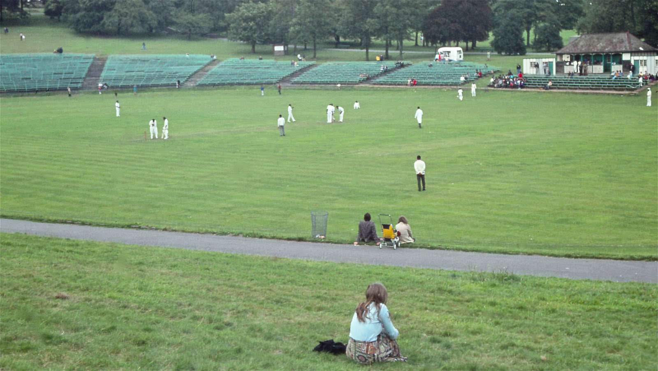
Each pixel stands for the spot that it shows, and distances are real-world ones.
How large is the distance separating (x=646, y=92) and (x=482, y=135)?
26.2 metres

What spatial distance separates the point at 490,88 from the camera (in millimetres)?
72500

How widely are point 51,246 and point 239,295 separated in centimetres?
784

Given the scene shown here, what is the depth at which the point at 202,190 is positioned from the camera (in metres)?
30.0

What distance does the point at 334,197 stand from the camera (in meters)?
27.4

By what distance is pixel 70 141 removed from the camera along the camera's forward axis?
151ft

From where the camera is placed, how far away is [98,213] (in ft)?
85.8

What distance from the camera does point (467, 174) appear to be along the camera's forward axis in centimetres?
3133

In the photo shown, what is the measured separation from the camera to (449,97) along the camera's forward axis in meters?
69.8

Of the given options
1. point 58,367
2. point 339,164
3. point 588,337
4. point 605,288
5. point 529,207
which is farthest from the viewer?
point 339,164

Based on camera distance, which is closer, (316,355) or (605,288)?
(316,355)

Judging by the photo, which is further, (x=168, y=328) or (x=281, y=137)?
(x=281, y=137)

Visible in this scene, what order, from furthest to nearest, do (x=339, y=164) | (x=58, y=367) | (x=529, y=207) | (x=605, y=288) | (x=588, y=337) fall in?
(x=339, y=164) → (x=529, y=207) → (x=605, y=288) → (x=588, y=337) → (x=58, y=367)

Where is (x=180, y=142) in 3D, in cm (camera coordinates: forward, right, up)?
(4475, -987, 285)

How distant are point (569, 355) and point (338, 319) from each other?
12.9 ft

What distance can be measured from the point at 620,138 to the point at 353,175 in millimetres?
17571

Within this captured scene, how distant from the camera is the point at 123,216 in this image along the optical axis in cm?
2547

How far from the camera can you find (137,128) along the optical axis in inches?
2090

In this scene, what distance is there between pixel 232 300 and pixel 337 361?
13.3 feet

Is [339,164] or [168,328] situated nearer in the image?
[168,328]

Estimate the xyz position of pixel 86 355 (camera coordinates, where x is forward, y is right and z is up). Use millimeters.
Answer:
(9562, -3432, -2417)

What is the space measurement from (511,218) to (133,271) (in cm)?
1320

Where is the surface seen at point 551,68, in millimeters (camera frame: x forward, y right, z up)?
(77062, 25449, 13418)
